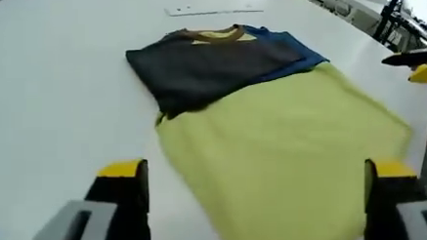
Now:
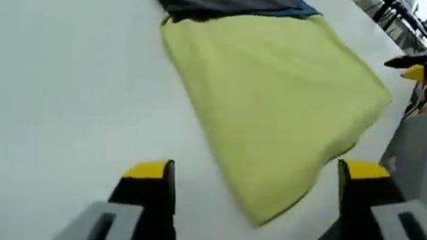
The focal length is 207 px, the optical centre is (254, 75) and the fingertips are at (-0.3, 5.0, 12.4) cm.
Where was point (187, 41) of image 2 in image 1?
[187, 141]
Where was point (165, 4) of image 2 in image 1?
[157, 95]
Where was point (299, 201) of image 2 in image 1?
out of view
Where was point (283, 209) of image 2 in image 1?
out of view
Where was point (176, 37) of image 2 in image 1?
[175, 138]
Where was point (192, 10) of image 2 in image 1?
[188, 100]
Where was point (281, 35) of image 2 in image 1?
[288, 101]
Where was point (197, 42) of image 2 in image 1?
[199, 139]
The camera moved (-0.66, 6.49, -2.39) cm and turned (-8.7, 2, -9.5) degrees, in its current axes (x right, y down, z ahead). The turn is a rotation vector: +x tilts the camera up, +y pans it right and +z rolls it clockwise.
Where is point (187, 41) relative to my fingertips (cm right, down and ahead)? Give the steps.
In image 1: (187, 141)
Lens distortion: too large to triangulate
Depth by eye ≈ 22.8 cm
Right of the camera ≈ -7.8 cm
Down from the camera ≈ -3.9 cm
Offset = (right, down, depth) - fingertips = (-7.8, -3.9, 22.8) - (-0.3, 5.0, 12.4) = (-7.5, -8.9, 10.4) cm
Would the fingertips close on that exact spot? no
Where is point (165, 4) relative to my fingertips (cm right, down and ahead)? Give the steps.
In image 1: (157, 95)
Lens distortion: too large to triangulate
Depth by eye ≈ 25.8 cm
Right of the camera ≈ -12.4 cm
Down from the camera ≈ -10.0 cm
Offset = (right, down, depth) - fingertips = (-12.4, -10.0, 25.8) - (-0.3, 5.0, 12.4) = (-12.1, -15.0, 13.4) cm
Would the fingertips close on that exact spot? no
